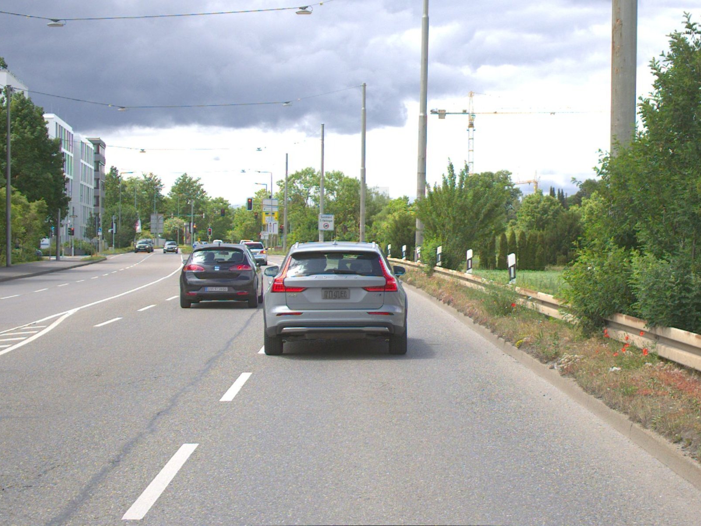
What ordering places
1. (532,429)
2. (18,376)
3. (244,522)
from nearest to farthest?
(244,522), (532,429), (18,376)

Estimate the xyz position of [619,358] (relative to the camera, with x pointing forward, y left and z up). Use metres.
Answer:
(15.38, -2.76, -0.97)

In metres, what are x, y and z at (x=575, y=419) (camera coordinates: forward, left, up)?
(12.78, -1.92, -1.33)

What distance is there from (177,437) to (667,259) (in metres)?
5.68

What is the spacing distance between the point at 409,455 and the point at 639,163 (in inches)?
279

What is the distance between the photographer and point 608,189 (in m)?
17.1

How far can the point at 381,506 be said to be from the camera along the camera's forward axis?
28.6ft

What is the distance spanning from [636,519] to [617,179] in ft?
29.8

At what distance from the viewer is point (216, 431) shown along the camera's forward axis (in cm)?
1199

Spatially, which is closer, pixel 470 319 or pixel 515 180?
pixel 470 319

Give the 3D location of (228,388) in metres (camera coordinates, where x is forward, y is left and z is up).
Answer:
(15.38, 1.25, -1.28)

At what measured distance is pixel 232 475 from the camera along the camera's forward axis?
972cm

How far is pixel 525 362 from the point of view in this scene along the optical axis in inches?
732

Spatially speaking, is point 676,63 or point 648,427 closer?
point 648,427

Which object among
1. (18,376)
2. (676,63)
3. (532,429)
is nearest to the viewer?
(532,429)

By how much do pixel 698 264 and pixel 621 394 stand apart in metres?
1.86

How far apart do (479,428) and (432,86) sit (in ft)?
132

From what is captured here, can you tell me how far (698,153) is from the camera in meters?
13.8

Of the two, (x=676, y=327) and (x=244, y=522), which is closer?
(x=244, y=522)

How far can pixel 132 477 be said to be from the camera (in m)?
9.62

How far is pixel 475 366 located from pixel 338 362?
1.72m

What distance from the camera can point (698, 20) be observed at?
13.7 m

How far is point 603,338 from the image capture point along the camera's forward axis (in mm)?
17255
